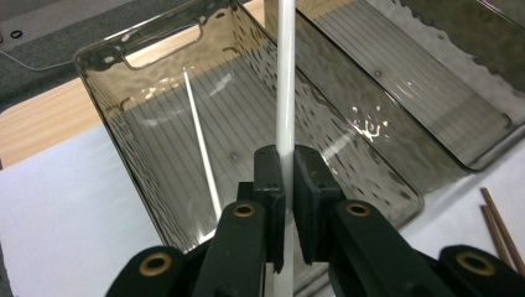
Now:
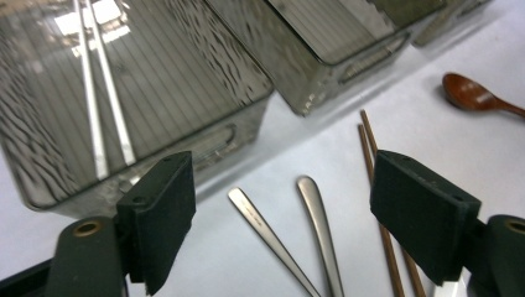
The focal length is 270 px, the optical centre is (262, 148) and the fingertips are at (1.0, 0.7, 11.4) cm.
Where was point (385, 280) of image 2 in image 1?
out of view
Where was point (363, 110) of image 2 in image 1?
[484, 188]
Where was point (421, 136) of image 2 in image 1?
out of view
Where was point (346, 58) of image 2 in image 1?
[482, 154]
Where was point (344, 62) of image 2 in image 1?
[482, 159]
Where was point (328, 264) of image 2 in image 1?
out of view
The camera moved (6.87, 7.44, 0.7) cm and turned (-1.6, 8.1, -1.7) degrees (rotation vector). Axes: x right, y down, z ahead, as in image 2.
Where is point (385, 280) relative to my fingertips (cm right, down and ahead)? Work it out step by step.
In image 1: out of view, so can't triangulate
Depth by eye ~ 21.6 cm
Right of the camera ~ 10.0 cm
Down from the camera ~ 10.6 cm
From the fingertips = (right, down, depth) - fingertips = (10.0, 10.6, 21.6) - (1.0, 0.7, 11.4) = (9.0, 9.9, 10.2) cm
If I closed now, would that point be between the fingertips? no
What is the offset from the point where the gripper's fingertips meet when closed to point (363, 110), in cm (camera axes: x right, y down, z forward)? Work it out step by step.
In image 1: (484, 188)
Lens distortion: small
Corrected for the turn = (484, 188) rotated by (1.6, -8.1, 1.7) degrees = (425, 182)
Disparity in y = 182 - 110 = 72 px
Pixels from centre = 182 - 148 = 34 px
Depth = (focal length * move down - pixels from centre * move ahead) / disparity = (270 * 7.44 - 34 * 0.7) / 72 = (2008.8 - 23.8) / 72 = 1985 / 72 = 27.6 cm
Right of the camera = (x - centre x) * depth / focal length = (363 - 262) * 27.6 / 270 = 10.3 cm
Down from the camera = (y - centre y) * depth / focal length = (110 - 148) * 27.6 / 270 = -3.9 cm
From the fingertips = (right, down, depth) - fingertips = (10.3, -3.9, 27.6) - (1.0, 0.7, 11.4) = (9.3, -4.6, 16.2) cm
If I closed now, would that point be between the fingertips? no
